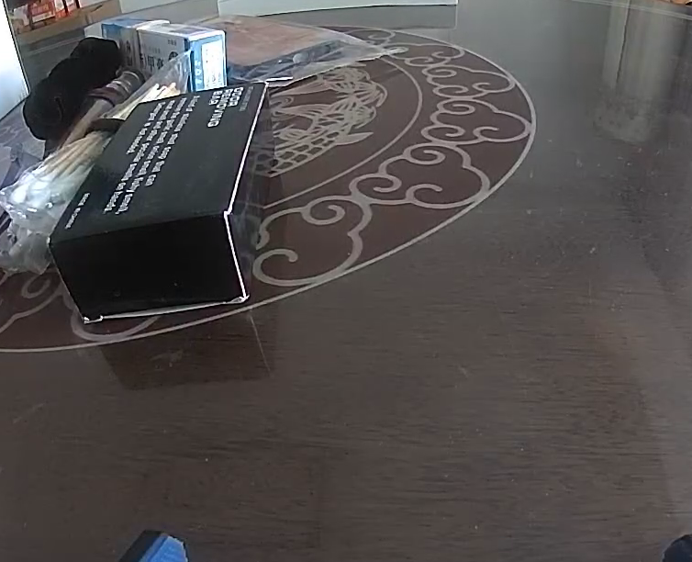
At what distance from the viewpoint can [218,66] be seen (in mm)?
287

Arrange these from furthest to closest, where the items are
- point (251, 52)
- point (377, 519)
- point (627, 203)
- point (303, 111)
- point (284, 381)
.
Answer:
point (251, 52) > point (303, 111) > point (627, 203) > point (284, 381) > point (377, 519)

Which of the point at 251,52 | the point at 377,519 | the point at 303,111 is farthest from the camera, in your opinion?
the point at 251,52

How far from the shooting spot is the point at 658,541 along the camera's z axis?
10.0 cm

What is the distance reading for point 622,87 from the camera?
28.9 centimetres

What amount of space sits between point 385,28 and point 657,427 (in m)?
0.348

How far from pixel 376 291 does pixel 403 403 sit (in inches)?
1.67

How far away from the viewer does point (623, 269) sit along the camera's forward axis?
0.552 feet

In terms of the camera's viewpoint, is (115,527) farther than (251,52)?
No

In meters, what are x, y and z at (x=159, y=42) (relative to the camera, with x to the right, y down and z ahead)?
(-0.109, -0.139, 0.292)

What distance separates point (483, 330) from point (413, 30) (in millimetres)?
300

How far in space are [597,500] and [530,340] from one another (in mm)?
51

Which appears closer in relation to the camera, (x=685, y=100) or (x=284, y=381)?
(x=284, y=381)

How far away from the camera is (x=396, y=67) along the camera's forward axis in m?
0.318

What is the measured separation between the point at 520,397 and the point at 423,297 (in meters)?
0.044

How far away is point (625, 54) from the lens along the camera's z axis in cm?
34.0

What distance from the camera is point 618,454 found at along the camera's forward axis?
0.390 ft

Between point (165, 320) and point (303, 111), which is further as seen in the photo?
point (303, 111)

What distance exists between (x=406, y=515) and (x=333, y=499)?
0.017 m

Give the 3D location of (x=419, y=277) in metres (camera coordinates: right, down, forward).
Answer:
(0.023, -0.001, 0.173)

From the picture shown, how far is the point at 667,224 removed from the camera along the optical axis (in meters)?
0.187

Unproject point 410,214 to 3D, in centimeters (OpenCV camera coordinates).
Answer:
(2.2, -2.4, 19.8)

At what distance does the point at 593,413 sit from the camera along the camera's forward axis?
12.8 cm
